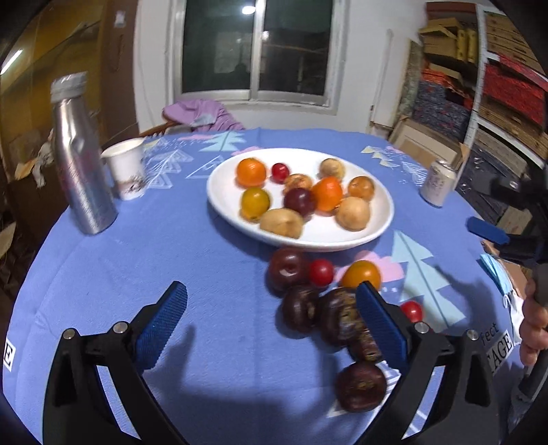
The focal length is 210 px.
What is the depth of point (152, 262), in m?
0.20
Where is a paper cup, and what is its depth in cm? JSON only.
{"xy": [127, 171], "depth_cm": 25.3}
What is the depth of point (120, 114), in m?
0.84
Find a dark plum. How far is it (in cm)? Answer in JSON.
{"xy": [300, 201], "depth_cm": 23.4}
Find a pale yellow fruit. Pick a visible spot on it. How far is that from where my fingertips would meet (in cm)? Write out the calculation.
Where the fingertips would meet: at (270, 280), depth ≈ 13.1 cm
Pale yellow fruit: at (283, 223), depth ≈ 19.5 cm
Ahead = object depth - fingertip depth = 19.5 - 13.1 = 6.4 cm
Right of the fingertips ≈ 1.2 cm
Down from the fingertips ≈ -3.7 cm
Straight-line distance = √(ahead² + right² + down²) = √(6.4² + 1.2² + (-3.7)²) = 7.5 cm
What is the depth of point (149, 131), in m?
0.88
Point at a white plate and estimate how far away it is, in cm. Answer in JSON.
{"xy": [384, 219], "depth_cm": 23.2}
